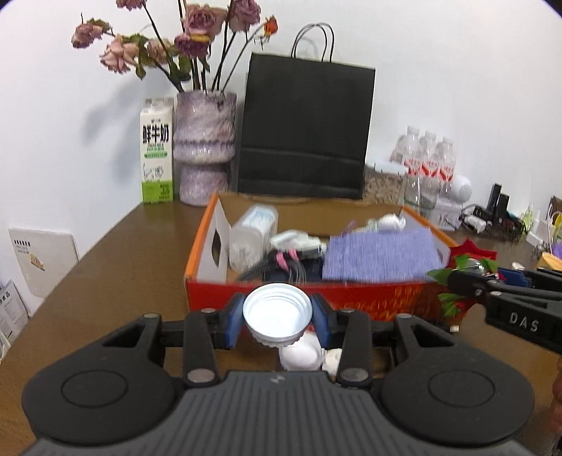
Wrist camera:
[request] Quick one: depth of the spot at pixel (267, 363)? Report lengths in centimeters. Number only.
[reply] 21.0
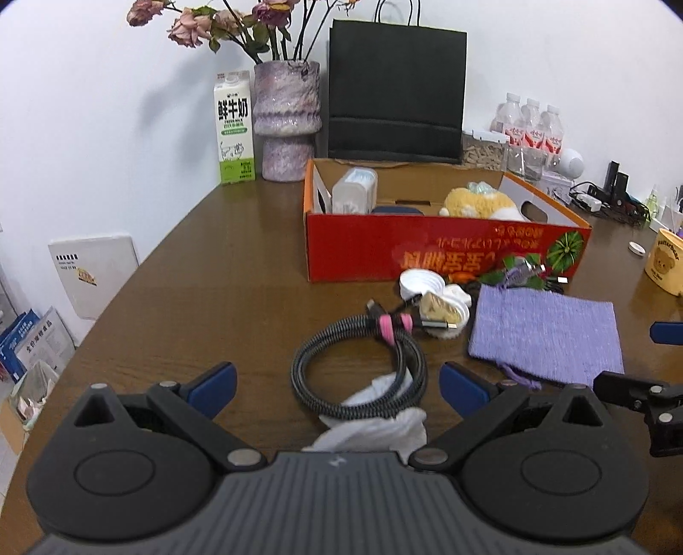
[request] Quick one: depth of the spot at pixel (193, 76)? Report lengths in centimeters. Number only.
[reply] 55.4
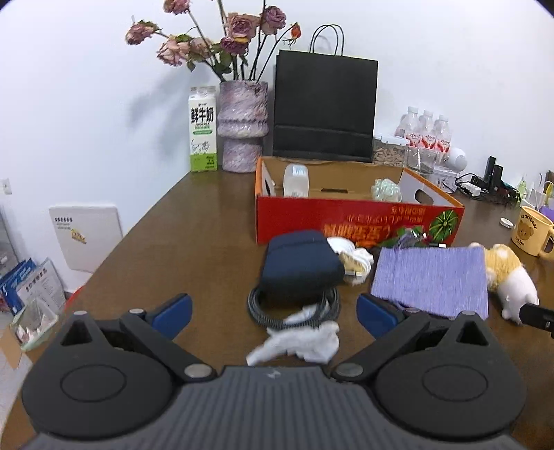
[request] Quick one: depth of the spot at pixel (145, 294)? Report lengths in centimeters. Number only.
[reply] 25.4
